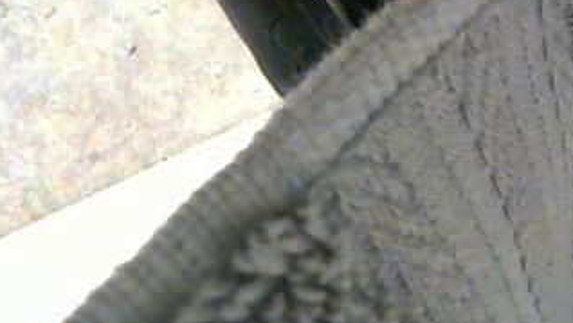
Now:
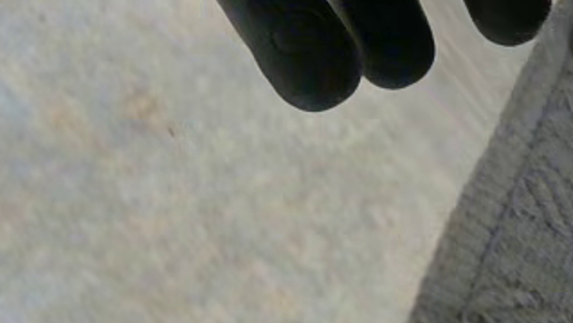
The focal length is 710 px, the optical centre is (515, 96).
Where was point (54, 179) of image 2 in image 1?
out of view
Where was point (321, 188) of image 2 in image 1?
out of view
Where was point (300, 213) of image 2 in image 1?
out of view
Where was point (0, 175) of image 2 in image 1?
out of view
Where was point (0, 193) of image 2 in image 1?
out of view
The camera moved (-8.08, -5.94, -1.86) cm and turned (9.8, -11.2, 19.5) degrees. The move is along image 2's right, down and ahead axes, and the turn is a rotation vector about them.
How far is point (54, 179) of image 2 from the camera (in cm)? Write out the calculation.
In image 1: out of view, so can't triangulate
Estimated depth ≈ 59.8 cm
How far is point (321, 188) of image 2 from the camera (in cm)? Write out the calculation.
In image 1: out of view, so can't triangulate
Estimated depth ≈ 66.3 cm
